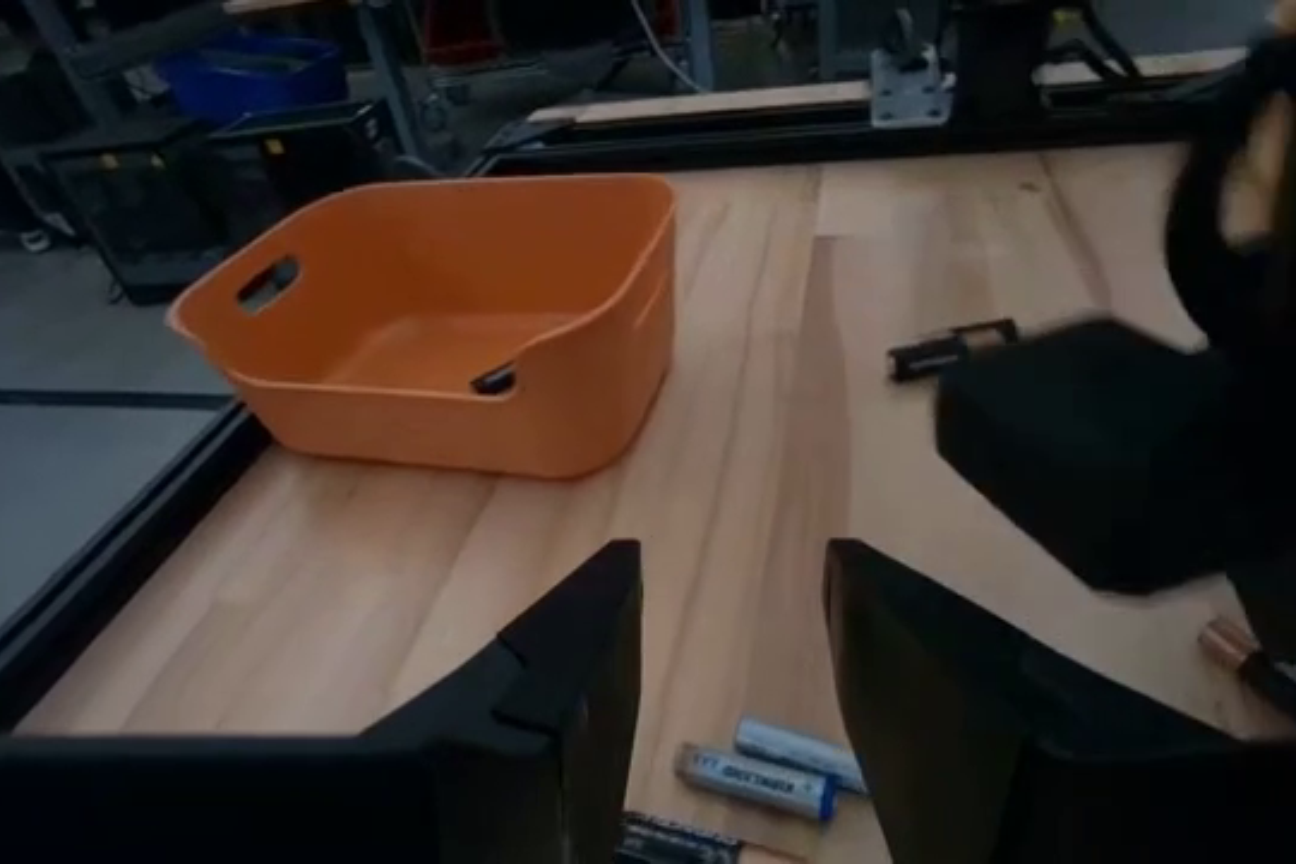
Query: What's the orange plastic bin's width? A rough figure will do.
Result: Around 21 cm.
